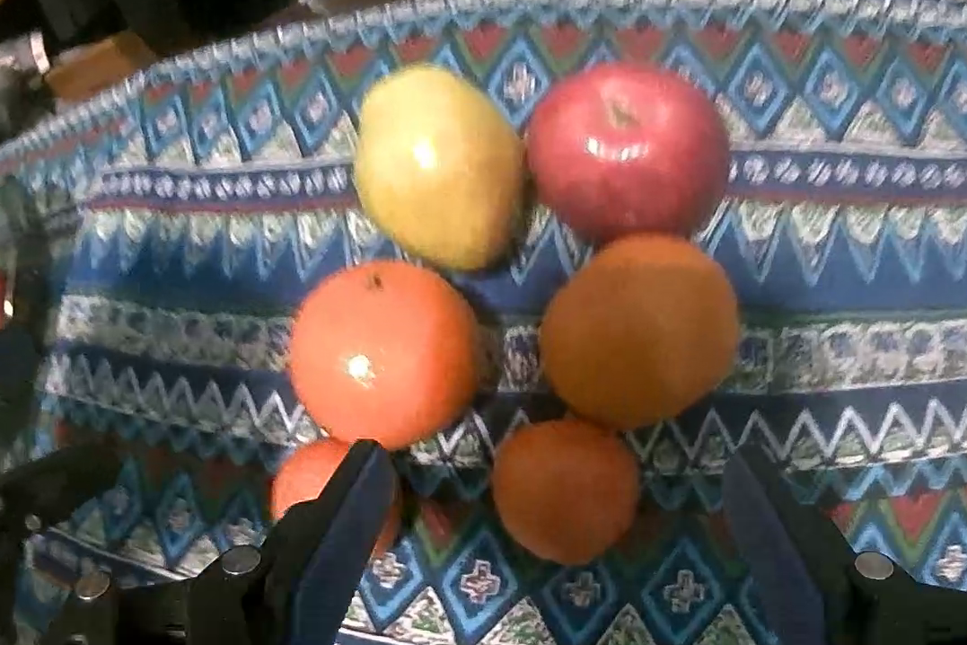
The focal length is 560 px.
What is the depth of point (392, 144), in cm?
18.1
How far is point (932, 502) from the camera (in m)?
0.166
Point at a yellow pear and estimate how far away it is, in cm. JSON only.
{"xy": [441, 157], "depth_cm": 17.9}
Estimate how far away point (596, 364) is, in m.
0.156
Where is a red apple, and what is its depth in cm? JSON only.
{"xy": [625, 145], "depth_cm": 17.0}
